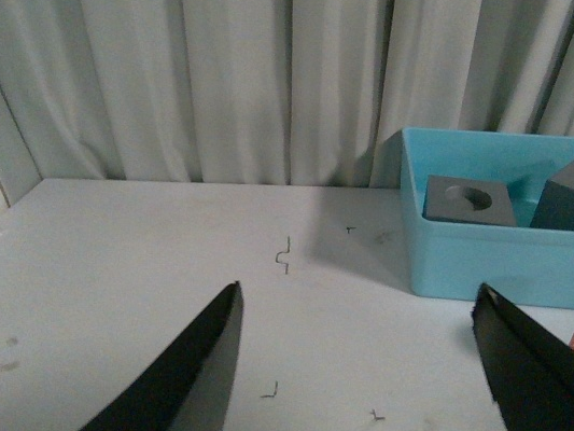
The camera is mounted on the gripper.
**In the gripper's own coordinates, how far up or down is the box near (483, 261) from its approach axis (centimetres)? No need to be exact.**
Down: 20 centimetres.

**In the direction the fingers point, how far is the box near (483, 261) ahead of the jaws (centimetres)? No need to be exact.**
Approx. 26 centimetres.

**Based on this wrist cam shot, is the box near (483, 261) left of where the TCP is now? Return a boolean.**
False

